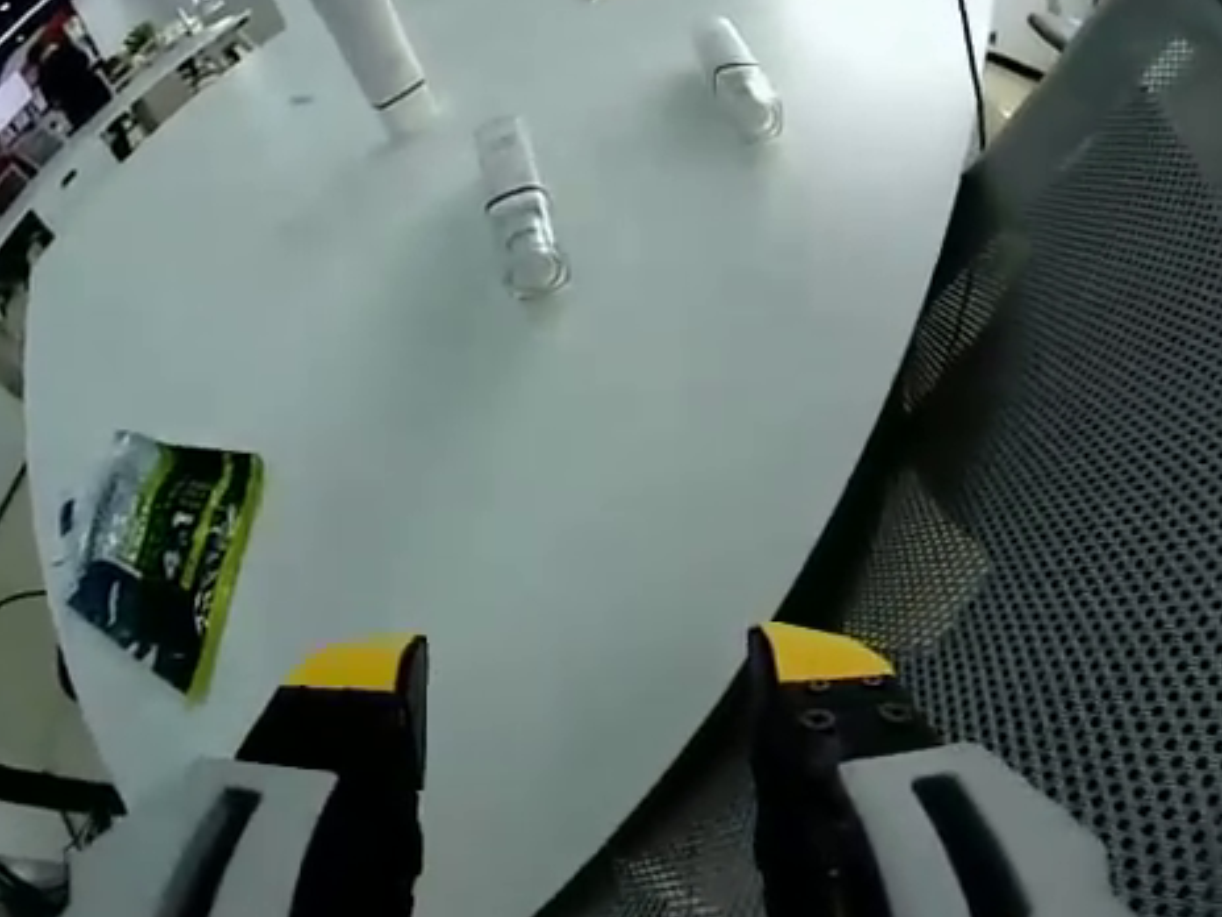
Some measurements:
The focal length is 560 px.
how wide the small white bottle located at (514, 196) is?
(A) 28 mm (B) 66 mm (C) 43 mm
(A)
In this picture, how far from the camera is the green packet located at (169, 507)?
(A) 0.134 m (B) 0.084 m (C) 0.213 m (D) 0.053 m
(C)
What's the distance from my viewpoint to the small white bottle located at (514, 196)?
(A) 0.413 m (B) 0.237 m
(B)
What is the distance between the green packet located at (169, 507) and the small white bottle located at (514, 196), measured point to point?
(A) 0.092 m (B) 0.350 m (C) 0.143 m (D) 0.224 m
(D)
